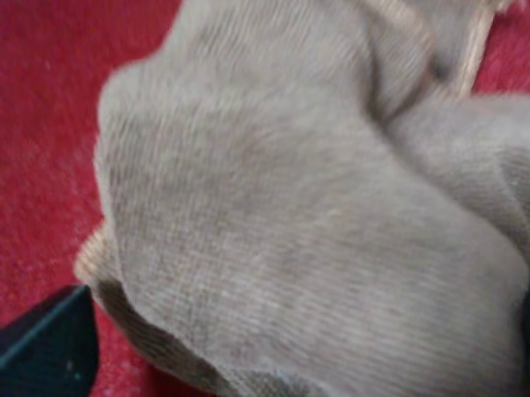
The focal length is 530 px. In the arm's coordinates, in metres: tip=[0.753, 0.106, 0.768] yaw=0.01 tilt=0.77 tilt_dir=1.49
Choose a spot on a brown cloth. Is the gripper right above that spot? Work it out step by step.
Brown cloth: pixel (331, 225)
Spot straight below the gripper: (301, 317)
Gap right in the picture ≈ 0.005 m
Gap up in the picture ≈ 0.019 m
Picture right, in the arm's axes = (cos(yaw), sin(yaw)) = (cos(0.01), sin(0.01)) = (1.000, 0.010)
Picture up, in the arm's axes = (-sin(yaw), cos(yaw)) = (-0.010, 1.000)
Move = gap right * picture right + gap up * picture up = 0.005 * (1.000, 0.010) + 0.019 * (-0.010, 1.000) = (0.005, 0.019) m
New position = tip + move = (0.753, 0.106) + (0.005, 0.019) = (0.758, 0.125) m
Distance to move = sqrt(0.005^2 + 0.019^2) = 0.01965 m
Lined up (within 0.02 m)? 0.01965 < 0.02, so yes
